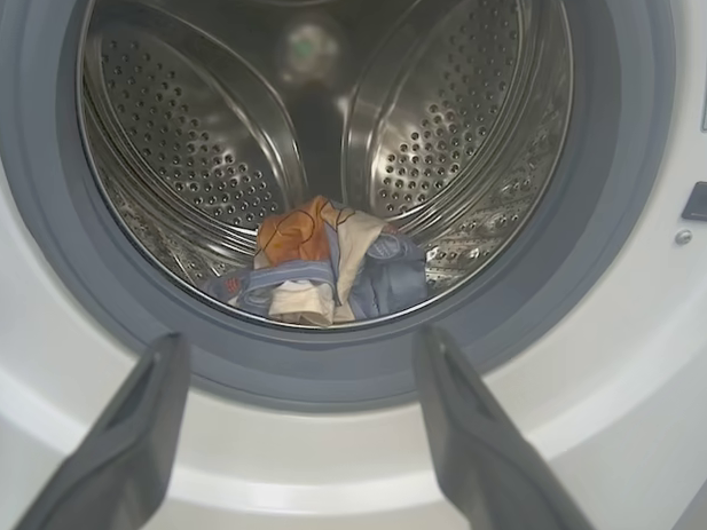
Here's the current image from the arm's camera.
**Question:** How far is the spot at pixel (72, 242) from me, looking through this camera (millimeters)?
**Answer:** ~262 millimetres.

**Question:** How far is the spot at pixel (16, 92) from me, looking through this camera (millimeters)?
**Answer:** ~220 millimetres.

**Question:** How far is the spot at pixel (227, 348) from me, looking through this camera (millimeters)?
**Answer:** ~334 millimetres.

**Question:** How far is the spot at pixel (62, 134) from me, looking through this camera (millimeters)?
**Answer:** ~241 millimetres.

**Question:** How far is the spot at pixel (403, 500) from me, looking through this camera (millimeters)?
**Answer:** ~380 millimetres.

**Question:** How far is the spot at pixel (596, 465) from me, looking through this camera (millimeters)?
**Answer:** ~377 millimetres.

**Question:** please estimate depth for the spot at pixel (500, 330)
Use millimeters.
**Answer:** ~332 millimetres.

